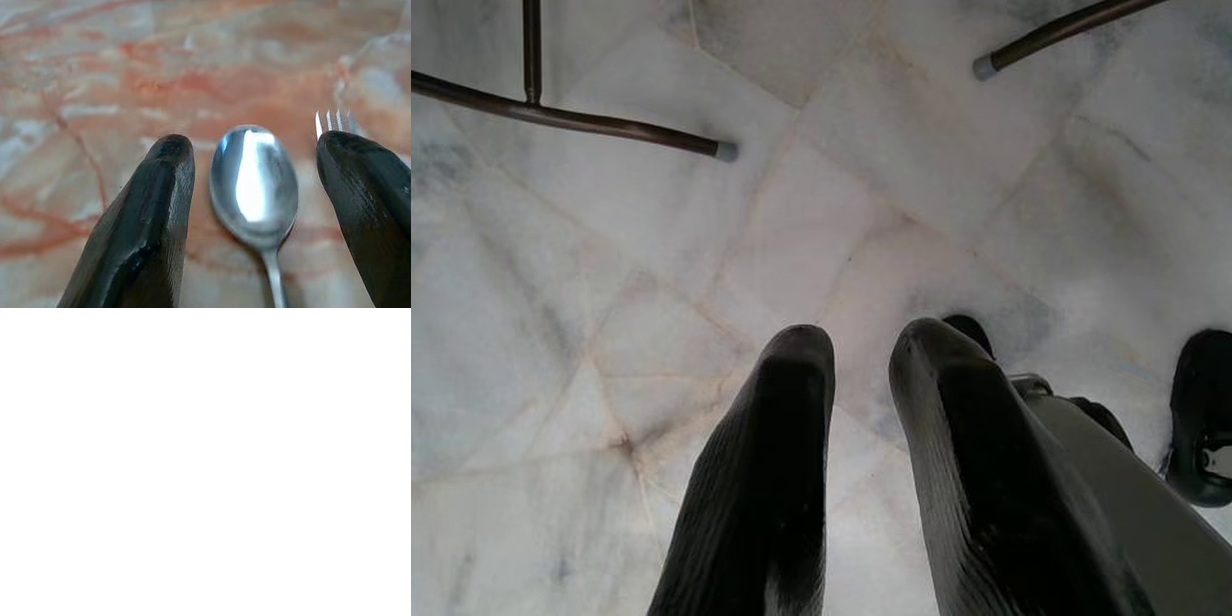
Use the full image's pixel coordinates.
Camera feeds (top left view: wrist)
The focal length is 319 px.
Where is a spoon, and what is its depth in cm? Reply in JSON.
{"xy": [254, 176], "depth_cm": 14.3}
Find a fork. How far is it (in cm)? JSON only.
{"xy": [331, 121], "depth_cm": 18.4}
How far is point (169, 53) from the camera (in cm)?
25.1
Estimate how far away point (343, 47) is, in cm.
26.5
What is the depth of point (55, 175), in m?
0.154
